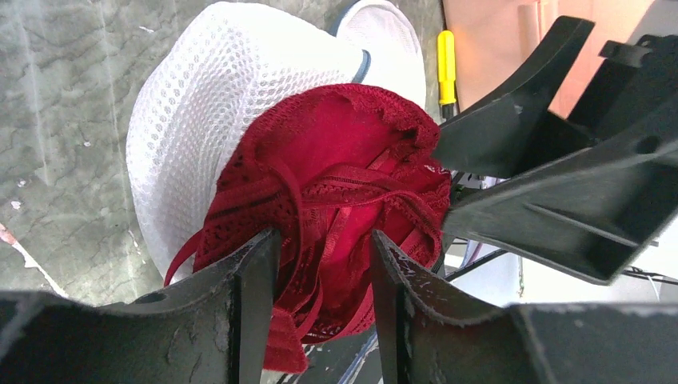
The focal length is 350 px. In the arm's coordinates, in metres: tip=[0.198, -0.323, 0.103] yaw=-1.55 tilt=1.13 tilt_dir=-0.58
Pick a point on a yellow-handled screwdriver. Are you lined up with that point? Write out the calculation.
Yellow-handled screwdriver: at (445, 38)
Going straight down, the gripper lands at: (300, 231)
Error right in the image ≈ 0.278 m
Error up in the image ≈ 0.187 m
Image right, in the arm's axes = (cos(yaw), sin(yaw)) = (cos(-1.55), sin(-1.55)) = (0.021, -1.000)
Image up, in the arm's axes = (-sin(yaw), cos(yaw)) = (1.000, 0.021)
Move = error right * image right + error up * image up = 0.278 * (0.021, -1.000) + 0.187 * (1.000, 0.021) = (0.193, -0.274) m
Goal = tip + move = (0.198, -0.323) + (0.193, -0.274) = (0.391, -0.597) m
Distance to move = sqrt(0.193^2 + (-0.274)^2) = 0.335 m
Lined up (within 0.02 m)? 0.335 >= 0.02, so no
